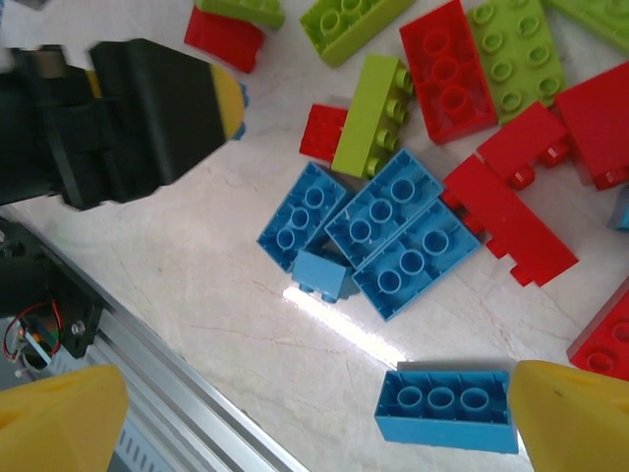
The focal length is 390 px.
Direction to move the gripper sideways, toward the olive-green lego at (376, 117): right.
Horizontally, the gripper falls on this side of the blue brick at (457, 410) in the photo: left
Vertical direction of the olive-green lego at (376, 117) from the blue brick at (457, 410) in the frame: up
